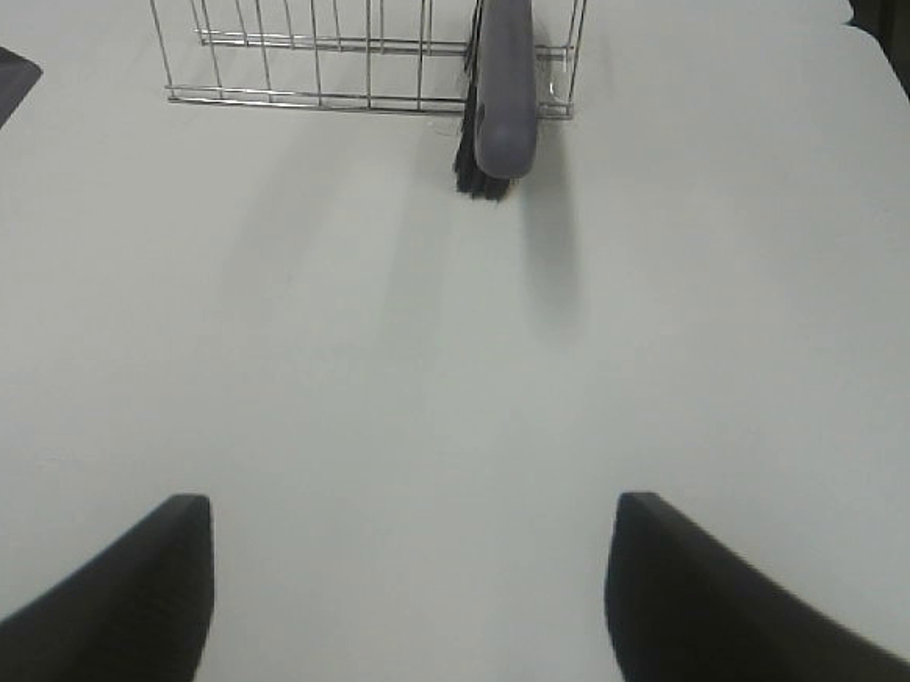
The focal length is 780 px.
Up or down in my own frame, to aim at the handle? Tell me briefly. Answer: Move up in the image.
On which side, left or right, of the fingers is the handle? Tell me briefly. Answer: Right, as far as I can tell.
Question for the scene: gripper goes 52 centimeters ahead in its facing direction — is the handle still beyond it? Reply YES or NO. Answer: NO.
